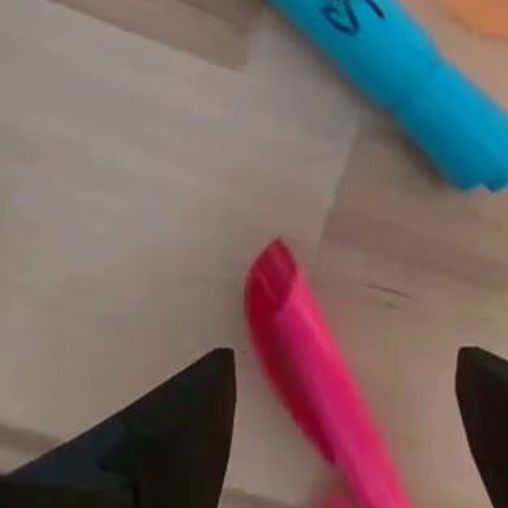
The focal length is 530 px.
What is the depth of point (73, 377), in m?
0.123
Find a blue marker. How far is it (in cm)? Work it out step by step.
Pixel: (351, 18)
Endpoints: (372, 99), (431, 41)
Apparent size = sqrt((431 - 372)^2 + (99 - 41)^2) = 83 px
True size ≈ 1.6 cm
Distance = focal length * true size / apparent size = 530 * 1.6 / 83 = 10.2 cm
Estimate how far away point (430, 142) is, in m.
0.110
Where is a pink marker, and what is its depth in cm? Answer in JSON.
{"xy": [304, 365], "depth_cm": 11.4}
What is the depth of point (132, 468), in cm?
6.1
